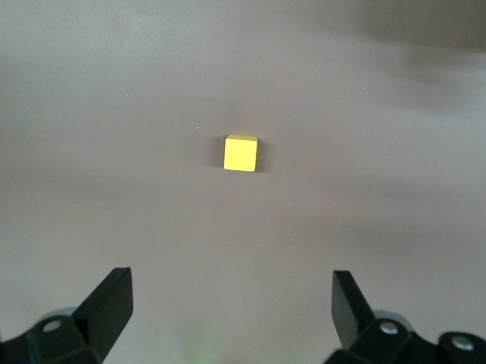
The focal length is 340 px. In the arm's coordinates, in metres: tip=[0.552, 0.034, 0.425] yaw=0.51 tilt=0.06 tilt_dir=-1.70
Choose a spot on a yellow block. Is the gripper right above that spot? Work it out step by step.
Yellow block: at (241, 148)
Where the gripper would land: (258, 147)
Offset right in the picture: about -0.026 m
Offset up in the picture: about 0.007 m
Picture right, in the arm's axes = (cos(yaw), sin(yaw)) = (cos(0.51), sin(0.51)) = (0.873, 0.488)
Picture up, in the arm's axes = (-sin(yaw), cos(yaw)) = (-0.488, 0.873)
Move = offset right * picture right + offset up * picture up = -0.026 * (0.873, 0.488) + 0.007 * (-0.488, 0.873) = (-0.026, -0.007) m
Goal = tip + move = (0.552, 0.034) + (-0.026, -0.007) = (0.526, 0.027) m
Distance to move = sqrt((-0.026)^2 + (-0.007)^2) = 0.027 m
Lined up (within 0.02 m)? 0.027 >= 0.02, so no
